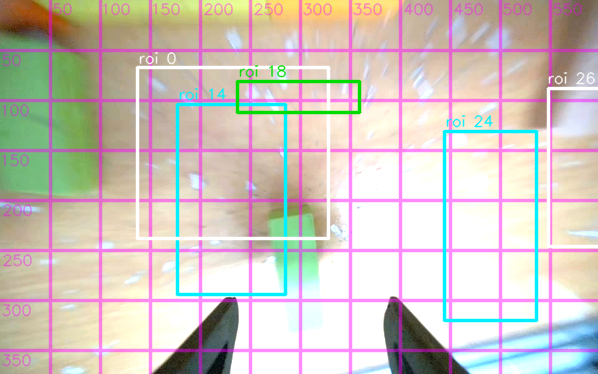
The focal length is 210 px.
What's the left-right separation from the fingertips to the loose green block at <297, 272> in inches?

left 0.2 in

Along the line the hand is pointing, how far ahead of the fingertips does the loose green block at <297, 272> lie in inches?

about 0.9 in

